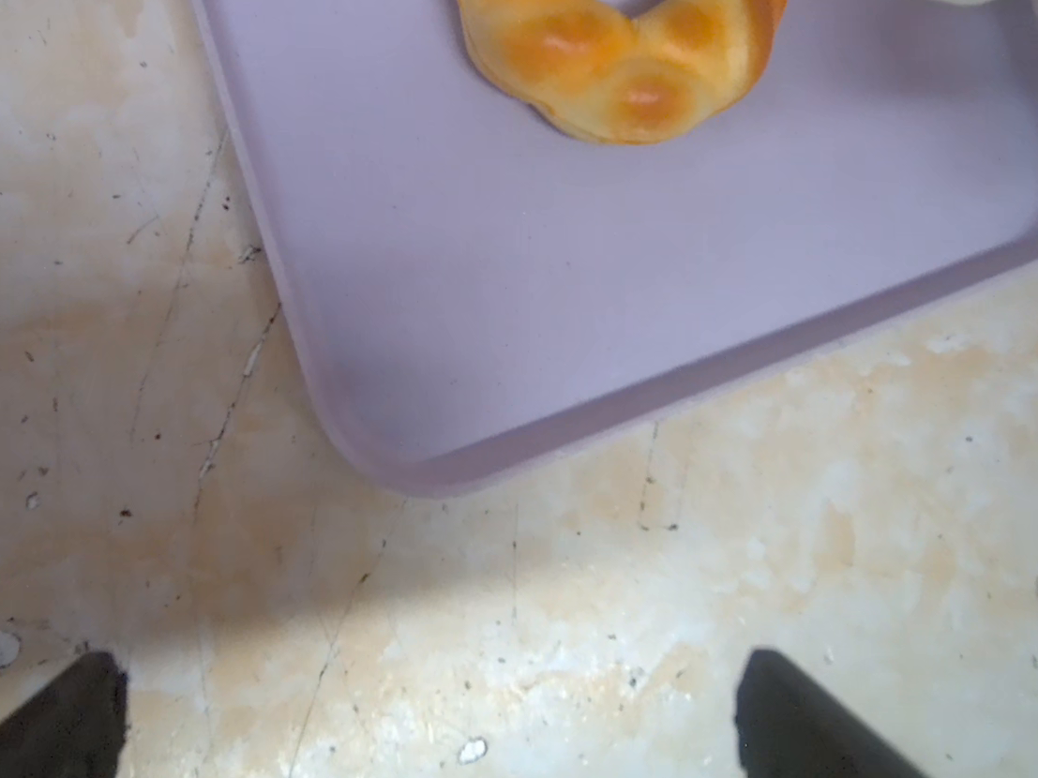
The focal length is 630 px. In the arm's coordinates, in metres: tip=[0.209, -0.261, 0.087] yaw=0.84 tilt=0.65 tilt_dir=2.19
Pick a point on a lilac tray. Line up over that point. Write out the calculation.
Lilac tray: at (524, 284)
Going straight down, the gripper lands at: (374, 581)
Gap right in the image ~ 0.043 m
Gap up in the image ~ 0.078 m
Image right, in the arm's axes = (cos(yaw), sin(yaw)) = (cos(0.84), sin(0.84)) = (0.667, 0.745)
Image up, in the arm's axes = (-sin(yaw), cos(yaw)) = (-0.745, 0.667)
Move = gap right * image right + gap up * image up = 0.043 * (0.667, 0.745) + 0.078 * (-0.745, 0.667) = (-0.029, 0.084) m
New position = tip + move = (0.209, -0.261) + (-0.029, 0.084) = (0.180, -0.177) m
Distance to move = sqrt((-0.029)**2 + 0.084**2) = 0.089 m
Lined up to begin with (within 0.02 m)? 0.089 >= 0.02, so no
